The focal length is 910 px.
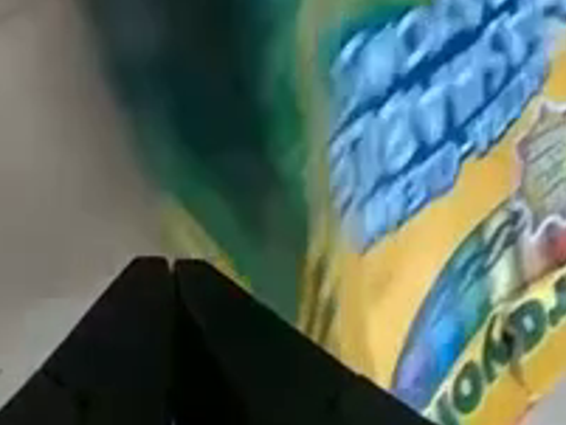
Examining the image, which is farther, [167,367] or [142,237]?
[142,237]

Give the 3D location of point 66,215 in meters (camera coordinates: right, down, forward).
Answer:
(-0.026, 0.000, 0.107)

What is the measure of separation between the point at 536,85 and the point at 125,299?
0.07 metres

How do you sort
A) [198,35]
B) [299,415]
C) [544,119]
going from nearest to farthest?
1. [299,415]
2. [198,35]
3. [544,119]

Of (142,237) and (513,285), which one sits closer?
(142,237)

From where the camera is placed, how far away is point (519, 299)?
14.1 cm

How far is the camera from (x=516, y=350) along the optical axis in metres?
0.14

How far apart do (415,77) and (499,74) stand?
0.058 ft

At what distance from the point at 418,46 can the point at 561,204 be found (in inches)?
1.81

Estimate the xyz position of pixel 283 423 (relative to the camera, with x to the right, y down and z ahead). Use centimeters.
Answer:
(0.0, 1.5, 6.9)

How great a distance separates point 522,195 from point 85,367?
0.08m

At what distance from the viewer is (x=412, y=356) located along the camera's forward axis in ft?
0.41

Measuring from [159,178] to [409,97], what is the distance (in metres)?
0.03

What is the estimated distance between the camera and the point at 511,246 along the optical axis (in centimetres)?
13.5

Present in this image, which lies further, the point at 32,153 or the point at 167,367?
the point at 32,153

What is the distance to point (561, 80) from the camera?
0.13 meters

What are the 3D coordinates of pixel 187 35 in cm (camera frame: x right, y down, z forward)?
(-1.0, -1.8, 9.2)

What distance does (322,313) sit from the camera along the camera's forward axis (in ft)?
0.35

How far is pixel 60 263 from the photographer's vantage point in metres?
0.11

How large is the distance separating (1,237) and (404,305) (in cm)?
5.0

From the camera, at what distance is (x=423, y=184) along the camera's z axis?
11.5cm

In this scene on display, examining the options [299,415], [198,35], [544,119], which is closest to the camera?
[299,415]

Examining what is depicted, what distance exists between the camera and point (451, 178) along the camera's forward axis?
0.12 m
